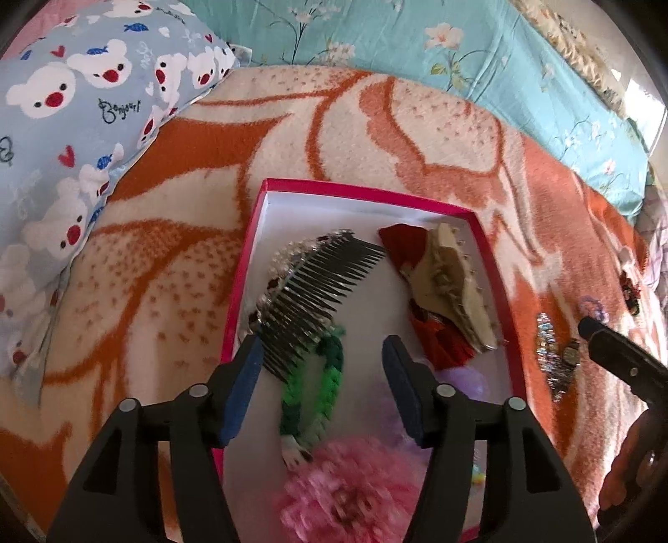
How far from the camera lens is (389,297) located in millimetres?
186

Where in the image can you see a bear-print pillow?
[62, 124]

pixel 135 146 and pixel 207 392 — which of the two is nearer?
pixel 207 392

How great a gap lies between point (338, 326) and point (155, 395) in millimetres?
130

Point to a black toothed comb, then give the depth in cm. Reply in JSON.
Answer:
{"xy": [321, 287], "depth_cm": 16.6}

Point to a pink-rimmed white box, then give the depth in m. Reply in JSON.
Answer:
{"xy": [247, 267], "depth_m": 0.169}

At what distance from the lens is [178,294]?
165 millimetres

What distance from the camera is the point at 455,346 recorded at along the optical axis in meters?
0.15

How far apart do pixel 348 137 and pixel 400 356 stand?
10.32 inches

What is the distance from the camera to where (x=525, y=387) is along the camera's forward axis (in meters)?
0.13

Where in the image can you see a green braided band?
(317,384)

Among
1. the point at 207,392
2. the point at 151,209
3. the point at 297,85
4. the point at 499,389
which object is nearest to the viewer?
the point at 207,392

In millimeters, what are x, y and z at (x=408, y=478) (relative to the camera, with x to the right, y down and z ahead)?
(44, 106, 97)

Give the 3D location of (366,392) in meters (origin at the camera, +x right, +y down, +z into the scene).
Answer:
(0.027, 0.074, 0.147)

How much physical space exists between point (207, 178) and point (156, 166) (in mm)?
75

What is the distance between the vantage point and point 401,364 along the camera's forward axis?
0.09m

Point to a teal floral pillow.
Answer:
(459, 54)

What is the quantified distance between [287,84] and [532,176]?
0.43 meters

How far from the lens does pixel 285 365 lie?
14.4 centimetres

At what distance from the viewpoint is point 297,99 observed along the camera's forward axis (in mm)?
287

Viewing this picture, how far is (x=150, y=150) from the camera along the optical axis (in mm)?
237

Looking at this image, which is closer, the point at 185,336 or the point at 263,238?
the point at 185,336

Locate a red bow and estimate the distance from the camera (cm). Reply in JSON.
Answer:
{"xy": [400, 247], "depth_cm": 20.1}
